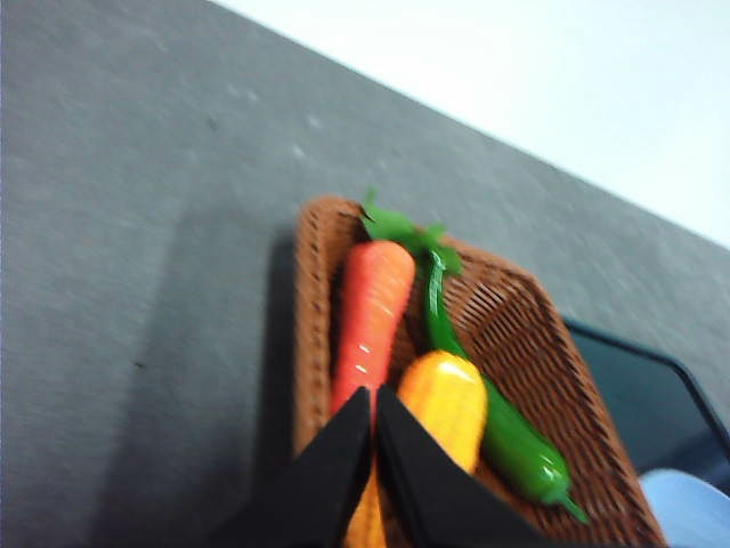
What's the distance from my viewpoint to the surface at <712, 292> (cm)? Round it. Roughly 80cm.
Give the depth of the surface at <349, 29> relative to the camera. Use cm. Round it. It's about 67cm away.
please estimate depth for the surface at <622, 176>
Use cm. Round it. Somewhere near 90cm.
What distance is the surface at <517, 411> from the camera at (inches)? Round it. 12in or so.
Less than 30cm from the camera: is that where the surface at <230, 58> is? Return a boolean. False
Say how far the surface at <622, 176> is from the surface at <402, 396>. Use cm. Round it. About 79cm apart.
